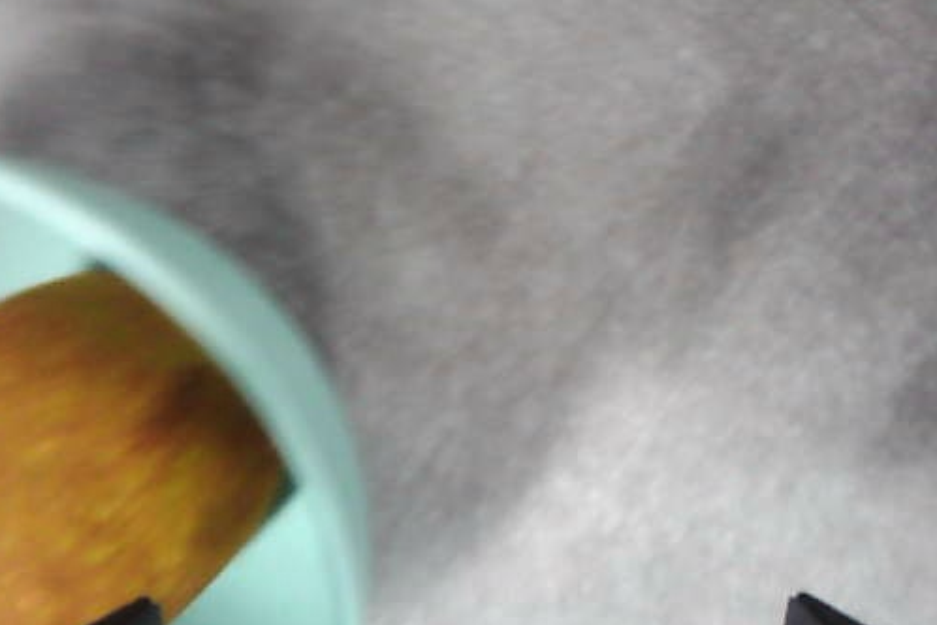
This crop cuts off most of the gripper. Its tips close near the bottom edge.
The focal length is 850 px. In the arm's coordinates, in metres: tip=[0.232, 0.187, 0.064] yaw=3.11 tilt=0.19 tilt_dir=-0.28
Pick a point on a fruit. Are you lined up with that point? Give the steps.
Fruit: at (64, 467)
Spot straight below the gripper: (516, 505)
Offset right in the picture ≈ -0.060 m
Offset up in the picture ≈ 0.021 m
Picture right, in the arm's axes = (cos(yaw), sin(yaw)) = (cos(3.11), sin(3.11)) = (-1.000, 0.032)
Picture up, in the arm's axes = (-sin(yaw), cos(yaw)) = (-0.032, -1.000)
Move = offset right × picture right + offset up × picture up = -0.060 × (-1.000, 0.032) + 0.021 × (-0.032, -1.000) = (0.059, -0.023) m
New position = tip + move = (0.232, 0.187) + (0.059, -0.023) = (0.291, 0.164) m
Distance to move = √(0.059² + (-0.023)²) = 0.063 m
Lined up (within 0.02 m)? 0.063 ≥ 0.02, so no
